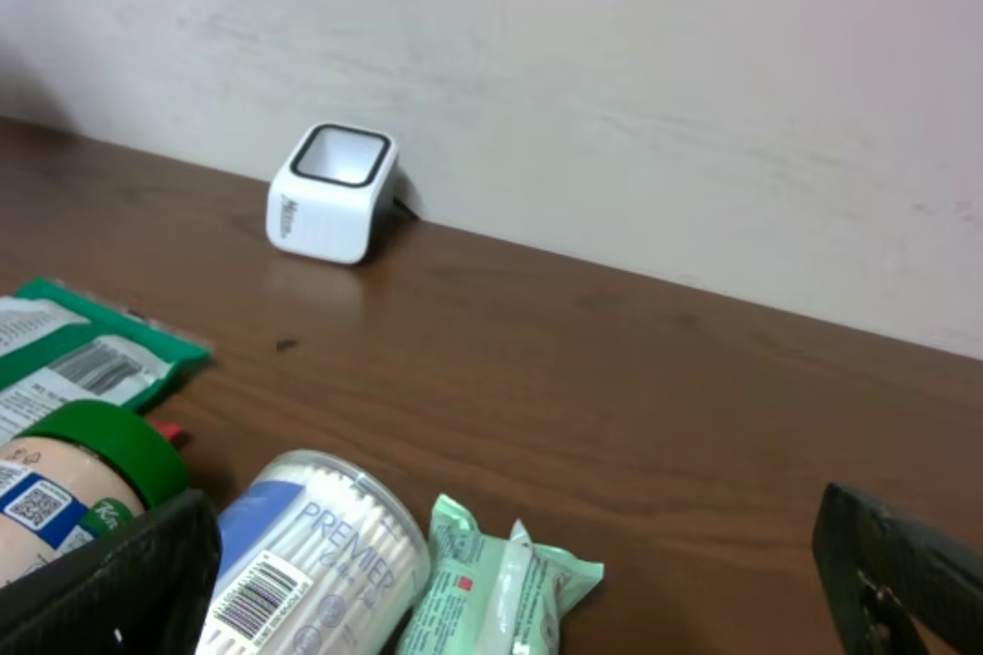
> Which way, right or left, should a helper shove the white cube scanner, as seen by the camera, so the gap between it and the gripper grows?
Left.
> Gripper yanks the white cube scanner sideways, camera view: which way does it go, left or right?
Right.
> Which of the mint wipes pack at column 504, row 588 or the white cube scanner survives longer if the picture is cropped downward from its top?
The mint wipes pack.
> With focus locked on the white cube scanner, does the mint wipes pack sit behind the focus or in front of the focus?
In front of the focus.
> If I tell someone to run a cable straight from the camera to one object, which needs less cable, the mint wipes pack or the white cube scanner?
The mint wipes pack.
